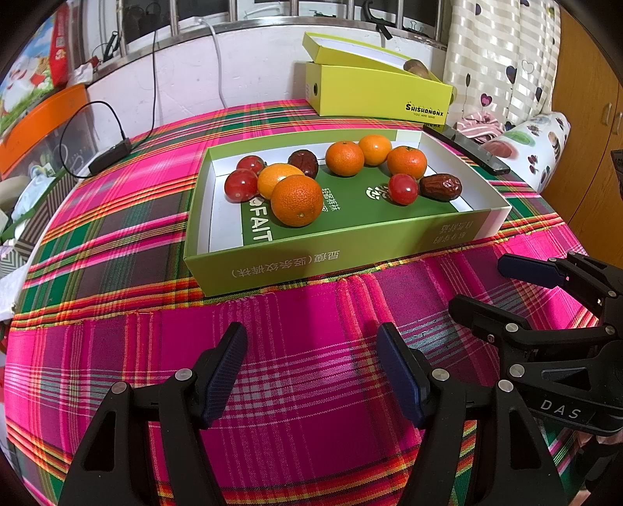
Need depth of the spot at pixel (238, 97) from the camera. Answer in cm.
48.1 cm
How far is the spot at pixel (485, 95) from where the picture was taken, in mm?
484 mm
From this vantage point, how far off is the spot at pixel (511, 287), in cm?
13.9 cm
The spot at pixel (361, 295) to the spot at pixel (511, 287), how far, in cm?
12.9 cm
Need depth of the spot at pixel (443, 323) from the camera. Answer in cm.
12.5 cm
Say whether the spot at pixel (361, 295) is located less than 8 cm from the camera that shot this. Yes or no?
no
